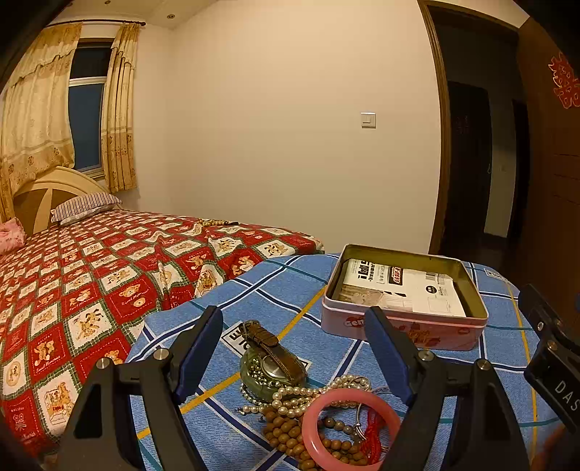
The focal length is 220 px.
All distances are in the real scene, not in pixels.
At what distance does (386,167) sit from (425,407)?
1350 millimetres

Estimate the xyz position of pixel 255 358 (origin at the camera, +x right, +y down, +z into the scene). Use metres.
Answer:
(-0.033, 0.097, 0.180)

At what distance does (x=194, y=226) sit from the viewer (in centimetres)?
64.9

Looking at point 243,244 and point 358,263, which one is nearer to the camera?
point 358,263

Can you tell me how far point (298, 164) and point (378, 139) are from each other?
0.550 m

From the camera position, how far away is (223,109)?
1470mm

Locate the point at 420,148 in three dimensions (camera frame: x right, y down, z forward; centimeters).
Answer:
(74.0, -58.6, 103.5)

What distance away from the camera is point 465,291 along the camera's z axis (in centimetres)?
24.9

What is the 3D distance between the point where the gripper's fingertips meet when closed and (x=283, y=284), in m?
0.195

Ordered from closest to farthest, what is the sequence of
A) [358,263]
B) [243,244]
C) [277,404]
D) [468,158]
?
[277,404]
[358,263]
[243,244]
[468,158]

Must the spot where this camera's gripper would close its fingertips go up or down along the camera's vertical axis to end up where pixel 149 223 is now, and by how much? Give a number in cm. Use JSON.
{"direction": "up", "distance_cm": 14.4}

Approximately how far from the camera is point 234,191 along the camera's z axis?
1.710 metres

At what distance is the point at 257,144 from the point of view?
147.4 cm

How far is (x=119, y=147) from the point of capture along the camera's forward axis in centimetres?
140.4

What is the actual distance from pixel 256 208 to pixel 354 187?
76.0 cm

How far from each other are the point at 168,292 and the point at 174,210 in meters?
2.180

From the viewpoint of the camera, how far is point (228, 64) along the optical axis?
50.73 inches

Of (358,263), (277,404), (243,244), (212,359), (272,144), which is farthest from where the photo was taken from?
(272,144)

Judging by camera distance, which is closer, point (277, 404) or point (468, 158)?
point (277, 404)

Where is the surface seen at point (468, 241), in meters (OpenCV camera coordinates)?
(1.930, -0.096, 1.889)

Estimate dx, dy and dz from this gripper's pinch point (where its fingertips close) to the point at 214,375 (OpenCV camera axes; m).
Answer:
(-0.072, 0.082, 0.044)

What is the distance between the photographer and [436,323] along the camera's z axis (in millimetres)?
187

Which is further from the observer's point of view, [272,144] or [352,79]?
[272,144]

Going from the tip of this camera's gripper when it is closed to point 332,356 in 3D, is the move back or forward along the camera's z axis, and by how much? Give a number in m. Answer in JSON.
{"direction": "forward", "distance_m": 0.078}

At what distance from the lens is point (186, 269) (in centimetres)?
37.8

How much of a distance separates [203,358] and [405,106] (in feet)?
4.697

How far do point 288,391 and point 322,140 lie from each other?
1397mm
